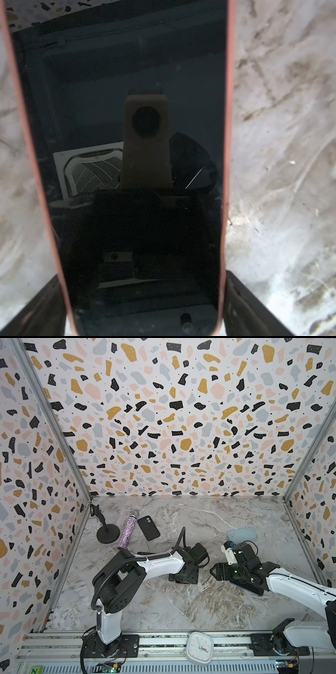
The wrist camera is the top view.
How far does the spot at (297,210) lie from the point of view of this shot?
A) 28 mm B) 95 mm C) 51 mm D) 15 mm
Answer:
B
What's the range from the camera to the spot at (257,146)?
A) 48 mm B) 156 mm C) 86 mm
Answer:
C
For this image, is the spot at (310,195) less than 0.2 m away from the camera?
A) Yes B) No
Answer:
A
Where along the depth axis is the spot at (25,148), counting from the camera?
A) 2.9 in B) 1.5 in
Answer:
A
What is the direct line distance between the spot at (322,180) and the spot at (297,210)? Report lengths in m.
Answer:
0.015 m
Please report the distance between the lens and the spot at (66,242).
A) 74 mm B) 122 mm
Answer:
A
